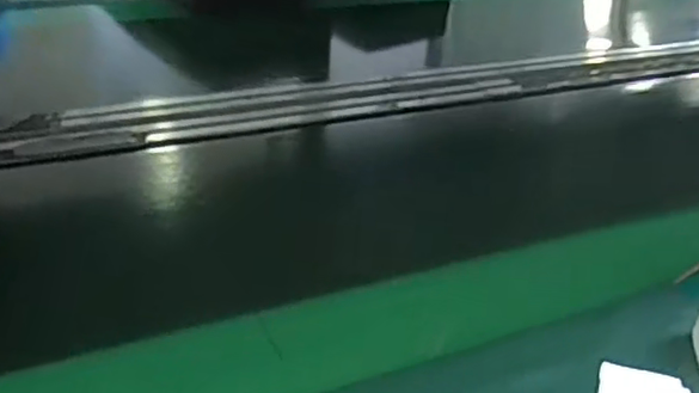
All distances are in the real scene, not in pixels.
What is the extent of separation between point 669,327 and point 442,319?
18.0 centimetres

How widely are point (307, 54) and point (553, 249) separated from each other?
786 mm

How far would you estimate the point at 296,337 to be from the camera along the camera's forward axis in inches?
22.68

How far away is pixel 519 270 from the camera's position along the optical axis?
625 mm

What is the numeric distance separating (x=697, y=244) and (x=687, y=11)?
1347 millimetres

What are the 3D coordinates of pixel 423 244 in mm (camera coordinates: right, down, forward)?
(122, 79, 1234)

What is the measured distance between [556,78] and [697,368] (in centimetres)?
56.2

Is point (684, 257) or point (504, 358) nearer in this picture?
point (504, 358)

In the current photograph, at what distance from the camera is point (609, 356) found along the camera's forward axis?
554mm

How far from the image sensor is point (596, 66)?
42.09 inches

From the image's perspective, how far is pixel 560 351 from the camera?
55.3 cm

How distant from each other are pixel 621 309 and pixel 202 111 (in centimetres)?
52.5

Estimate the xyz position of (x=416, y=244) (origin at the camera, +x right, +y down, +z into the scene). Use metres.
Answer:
(0.111, 0.079, 1.236)

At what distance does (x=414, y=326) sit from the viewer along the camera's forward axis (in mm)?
584

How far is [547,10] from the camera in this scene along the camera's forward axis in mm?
2651

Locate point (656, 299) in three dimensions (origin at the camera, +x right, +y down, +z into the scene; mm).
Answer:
(252, 85, 613)

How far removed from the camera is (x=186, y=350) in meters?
0.547

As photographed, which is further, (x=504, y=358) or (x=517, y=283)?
(x=517, y=283)

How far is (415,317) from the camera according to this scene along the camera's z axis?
0.588 metres
